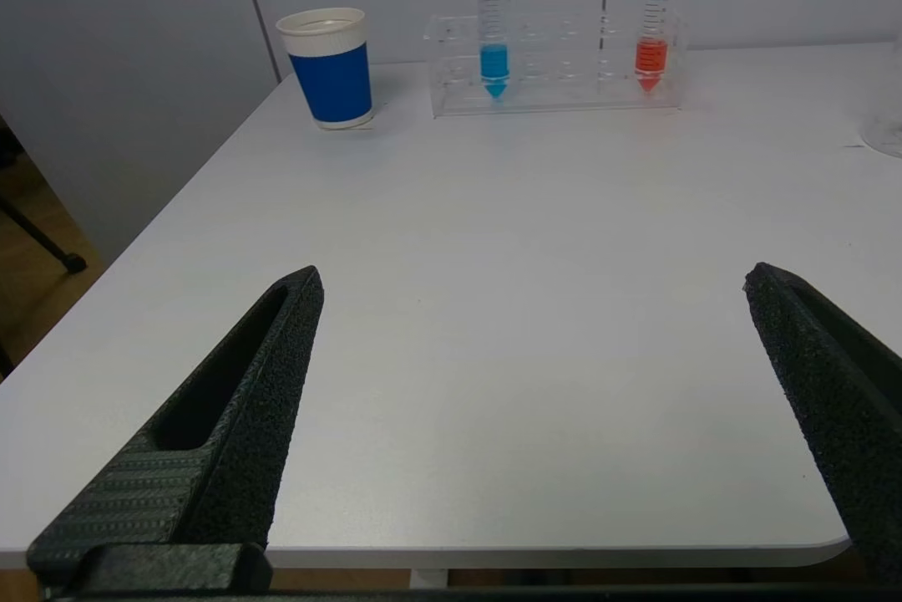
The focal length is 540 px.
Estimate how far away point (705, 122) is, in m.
0.484
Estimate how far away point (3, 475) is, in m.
0.250
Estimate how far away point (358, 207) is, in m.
0.407
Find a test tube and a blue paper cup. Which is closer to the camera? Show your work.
Test tube: pixel (498, 26), depth ≈ 64.0 cm
Blue paper cup: pixel (323, 34), depth ≈ 45.5 cm
Compare the depths: 45.5 < 64.0
Closer to the camera: blue paper cup
